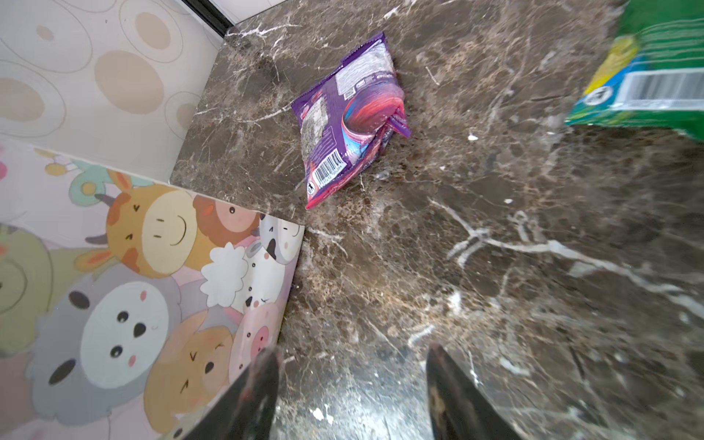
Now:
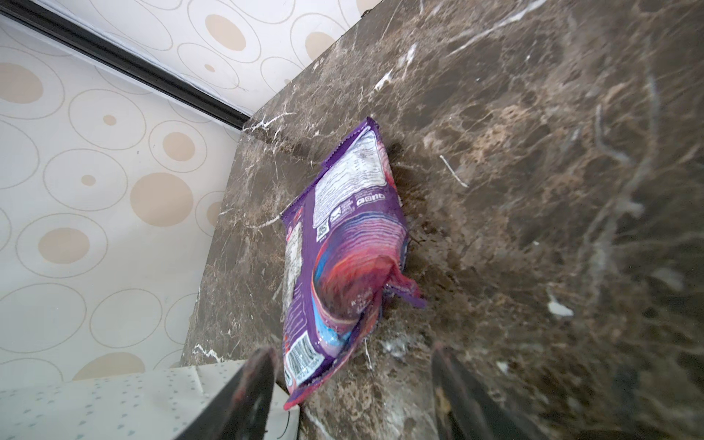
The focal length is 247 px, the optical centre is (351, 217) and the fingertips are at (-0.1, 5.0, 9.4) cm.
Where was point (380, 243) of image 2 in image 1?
[394, 93]
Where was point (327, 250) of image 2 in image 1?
[356, 101]
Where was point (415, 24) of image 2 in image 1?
out of view
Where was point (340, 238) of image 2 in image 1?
[366, 94]
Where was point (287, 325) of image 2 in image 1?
[315, 154]
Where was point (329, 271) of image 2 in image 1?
[358, 111]
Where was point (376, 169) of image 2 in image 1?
[387, 64]
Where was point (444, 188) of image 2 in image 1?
[425, 85]
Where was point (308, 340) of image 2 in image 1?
[337, 153]
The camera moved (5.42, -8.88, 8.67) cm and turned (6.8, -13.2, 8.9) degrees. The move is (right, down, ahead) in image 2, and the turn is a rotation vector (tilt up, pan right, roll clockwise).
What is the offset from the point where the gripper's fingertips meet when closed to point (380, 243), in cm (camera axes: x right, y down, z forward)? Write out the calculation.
Same point in image 1: (394, 93)
Lens distortion: small, but non-square pixels can throw off triangulation
Depth ≈ 11.2 cm
Right of the camera = (x - centre x) × depth / focal length = (380 - 351) × 11.2 / 247 = 1.3 cm
Down from the camera = (y - centre y) × depth / focal length = (243 - 217) × 11.2 / 247 = 1.2 cm
From the fingertips = (right, down, depth) - fingertips = (1.3, 1.2, 11.2) - (-0.1, 5.0, 9.4) = (1.4, -3.8, 1.8) cm
Between the fingers? no
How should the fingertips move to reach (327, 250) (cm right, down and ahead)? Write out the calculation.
Same point in image 1: (356, 101)
Lens distortion: small, but non-square pixels can throw off triangulation
Depth ≈ 13.5 cm
Right of the camera = (x - centre x) × depth / focal length = (327 - 351) × 13.5 / 247 = -1.3 cm
Down from the camera = (y - centre y) × depth / focal length = (250 - 217) × 13.5 / 247 = 1.8 cm
From the fingertips = (right, down, depth) - fingertips = (-1.3, 1.8, 13.5) - (-0.1, 5.0, 9.4) = (-1.2, -3.2, 4.1) cm
Between the fingers? no
